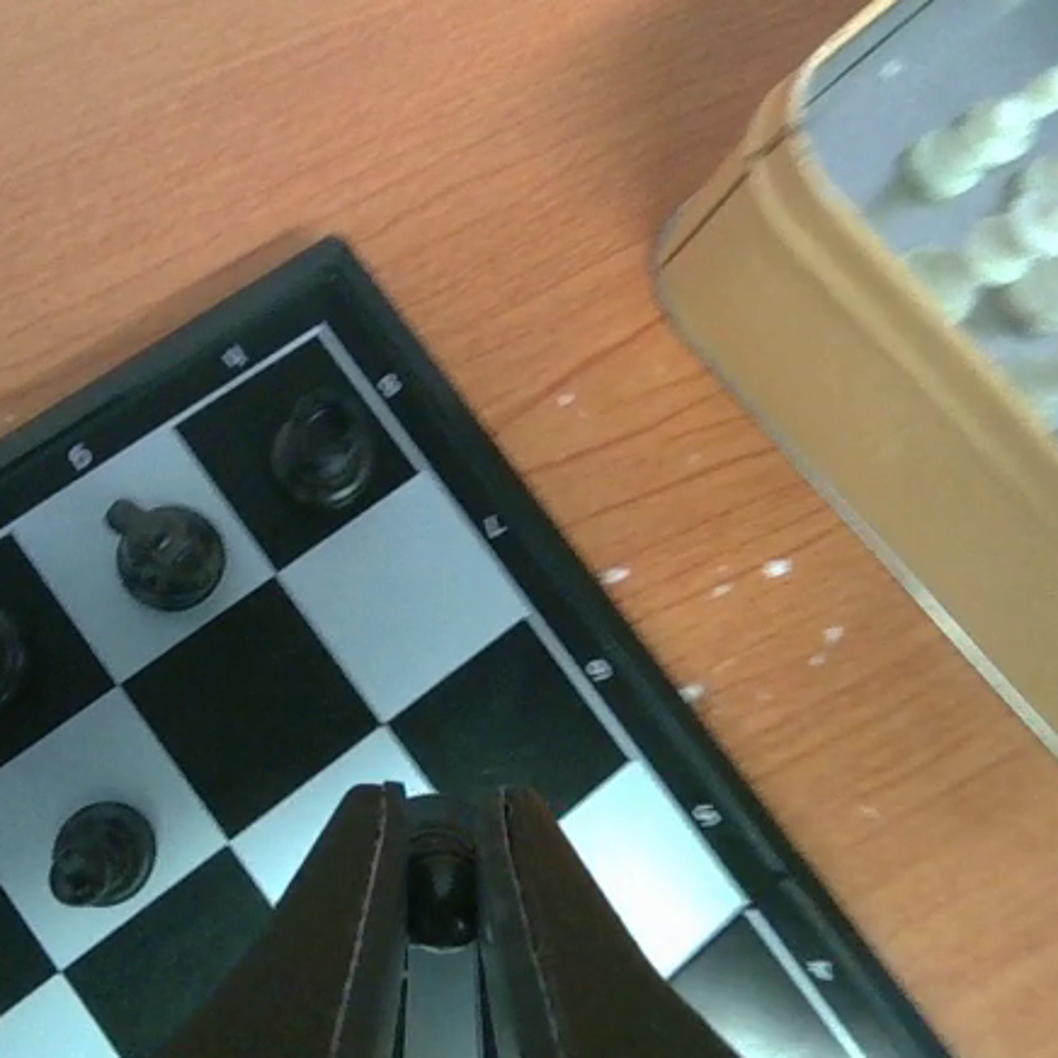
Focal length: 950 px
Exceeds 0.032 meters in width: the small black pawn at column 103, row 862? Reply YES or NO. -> NO
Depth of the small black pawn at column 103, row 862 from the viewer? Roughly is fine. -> 0.14 meters
